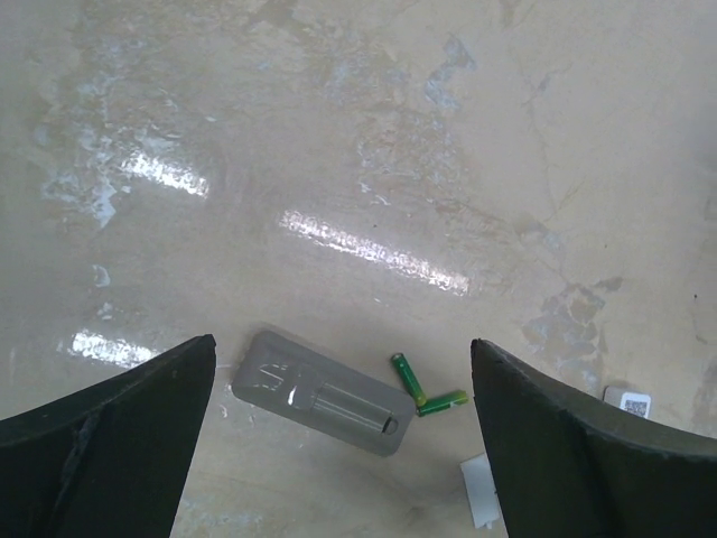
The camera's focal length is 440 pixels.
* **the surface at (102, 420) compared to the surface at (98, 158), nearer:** the surface at (102, 420)
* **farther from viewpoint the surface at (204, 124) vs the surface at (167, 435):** the surface at (204, 124)
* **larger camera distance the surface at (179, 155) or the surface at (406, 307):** the surface at (406, 307)
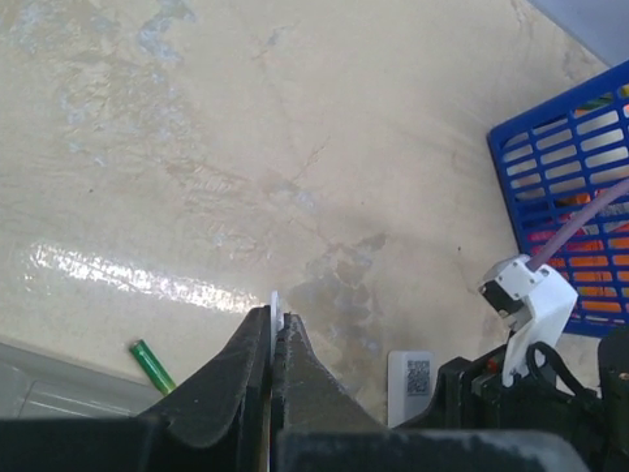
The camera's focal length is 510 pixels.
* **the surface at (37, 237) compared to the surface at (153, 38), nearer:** the surface at (37, 237)
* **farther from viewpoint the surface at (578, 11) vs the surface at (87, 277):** the surface at (578, 11)
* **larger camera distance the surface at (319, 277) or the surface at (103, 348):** the surface at (319, 277)
